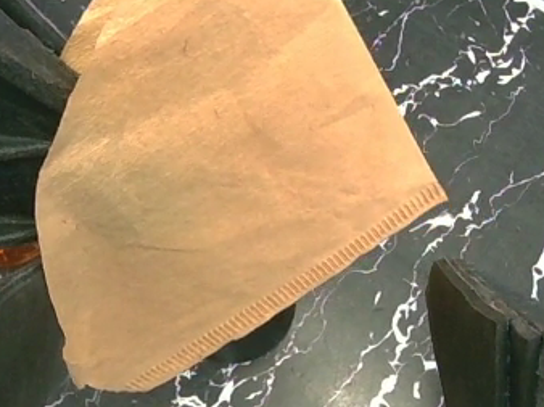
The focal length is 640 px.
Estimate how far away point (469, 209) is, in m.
0.483
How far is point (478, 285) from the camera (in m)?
0.120
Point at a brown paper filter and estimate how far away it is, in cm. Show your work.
Pixel: (234, 155)
Edge pixels: (37, 203), (354, 28)
Size in pixels = sqrt((354 - 37)^2 + (203 - 28)^2) = 362 px
Actual size ≈ 7.0 cm
Distance from the camera = focal length * actual size / size in pixels = 640 * 7.0 / 362 = 12.4 cm
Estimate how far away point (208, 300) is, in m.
0.153
